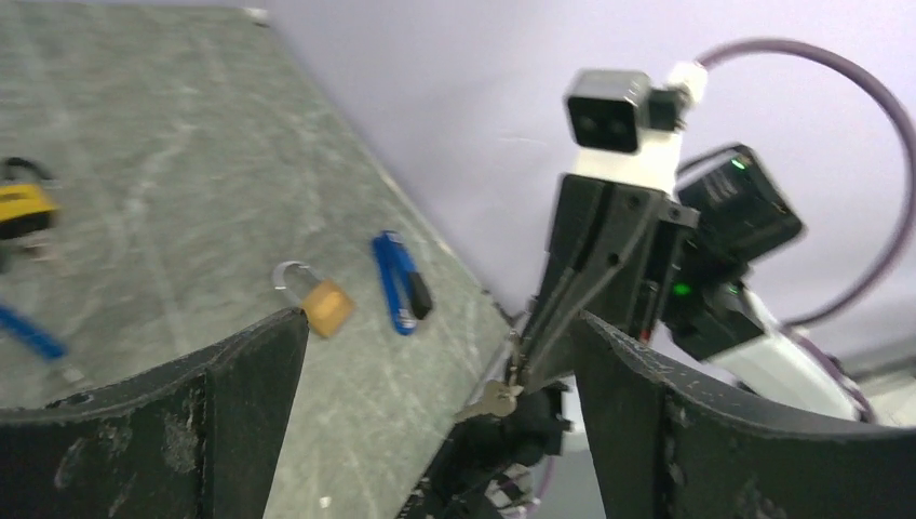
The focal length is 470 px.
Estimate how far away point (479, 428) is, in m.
0.60
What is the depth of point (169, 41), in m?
0.63
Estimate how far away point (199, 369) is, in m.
0.09
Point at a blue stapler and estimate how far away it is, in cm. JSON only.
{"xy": [405, 287], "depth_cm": 62.9}
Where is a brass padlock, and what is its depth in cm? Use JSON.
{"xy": [328, 305], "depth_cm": 56.4}
